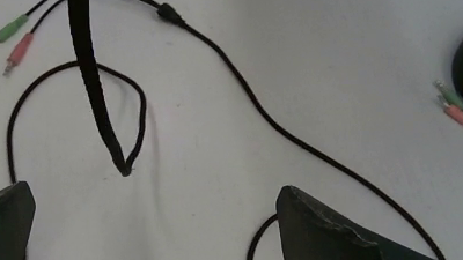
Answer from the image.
fingers to the red plug at (16, 56) how far
Report lengths in cm. Return JSON. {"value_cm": 28.4}
